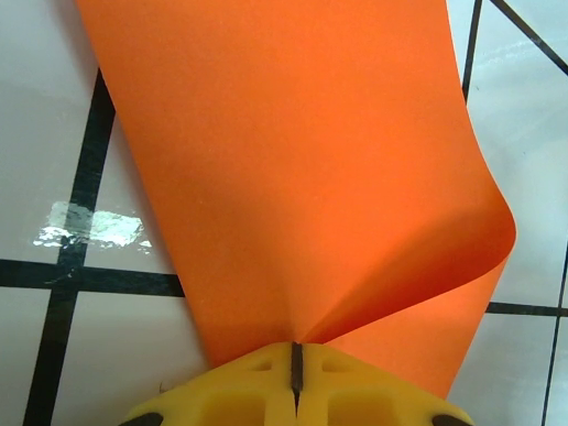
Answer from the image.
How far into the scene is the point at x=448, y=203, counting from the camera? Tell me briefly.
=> Looks like 12.7 cm.
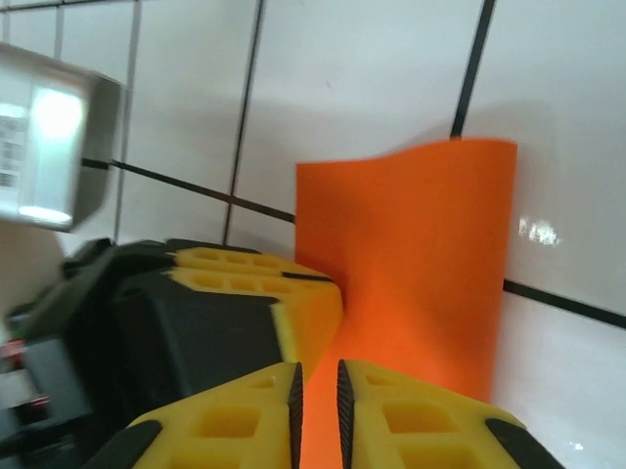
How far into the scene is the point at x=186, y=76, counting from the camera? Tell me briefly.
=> Looks like 20.4 cm.
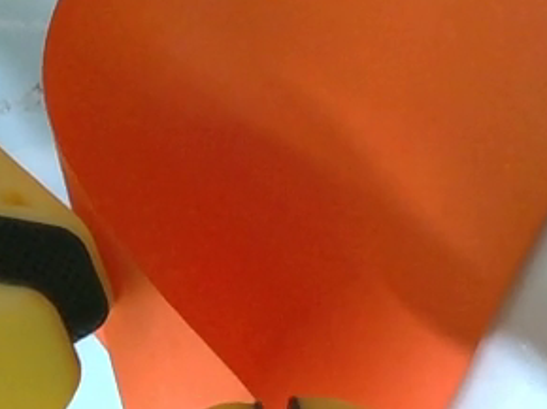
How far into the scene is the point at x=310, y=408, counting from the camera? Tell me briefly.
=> Looks like 8.6 cm.
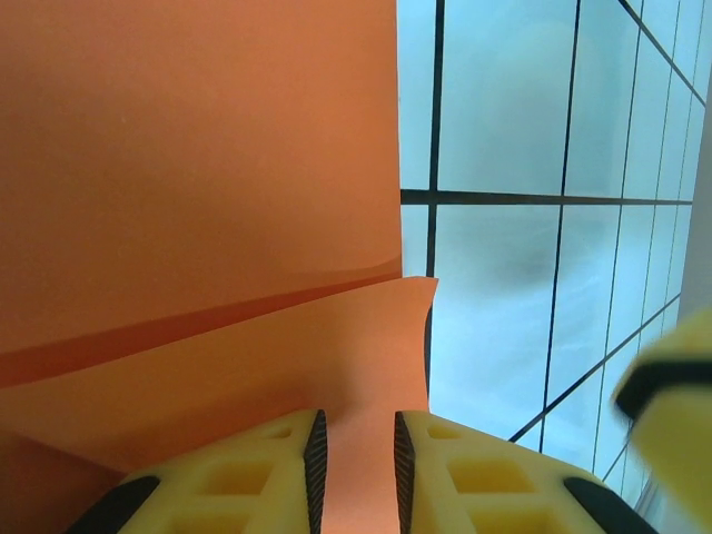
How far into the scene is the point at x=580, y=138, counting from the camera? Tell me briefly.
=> Looks like 20.0 cm.
